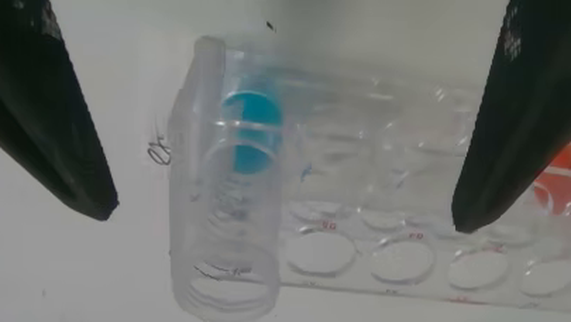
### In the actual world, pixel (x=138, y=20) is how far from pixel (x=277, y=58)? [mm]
63mm

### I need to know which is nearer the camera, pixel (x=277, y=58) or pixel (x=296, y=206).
pixel (x=277, y=58)

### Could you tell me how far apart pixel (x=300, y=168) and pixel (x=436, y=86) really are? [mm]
81mm

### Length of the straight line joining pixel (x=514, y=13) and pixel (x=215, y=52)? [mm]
157mm

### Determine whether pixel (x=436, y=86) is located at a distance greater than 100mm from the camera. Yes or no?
yes

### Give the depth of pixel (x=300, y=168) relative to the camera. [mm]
246mm

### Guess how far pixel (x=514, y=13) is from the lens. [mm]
82mm

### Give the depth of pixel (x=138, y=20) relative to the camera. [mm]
213mm

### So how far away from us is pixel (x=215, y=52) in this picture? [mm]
219mm

